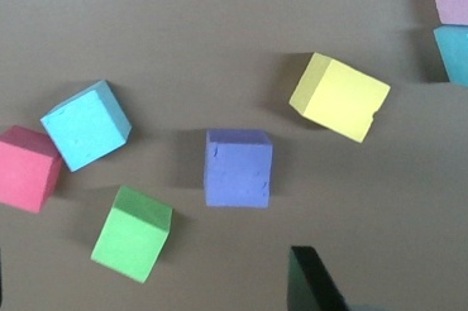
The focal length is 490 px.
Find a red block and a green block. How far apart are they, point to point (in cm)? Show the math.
Red block: at (22, 171), depth ~ 46.7 cm
Green block: at (132, 234), depth ~ 47.5 cm
Offset across the image ~ 12.2 cm
Depth offset = 47.5 - 46.7 = 0.8 cm
Distance = sqrt(offset across the image**2 + depth offset**2) = sqrt(12.2**2 + 0.8**2) = 12.2 cm
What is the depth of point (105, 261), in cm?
48.0
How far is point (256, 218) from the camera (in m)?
0.532
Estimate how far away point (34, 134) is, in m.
0.512
